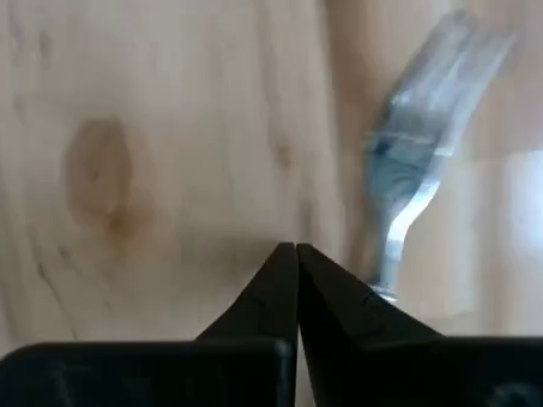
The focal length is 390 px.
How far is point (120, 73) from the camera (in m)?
0.10
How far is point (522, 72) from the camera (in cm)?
12.3
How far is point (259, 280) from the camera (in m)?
0.08
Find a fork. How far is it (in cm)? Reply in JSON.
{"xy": [418, 118], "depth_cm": 11.7}
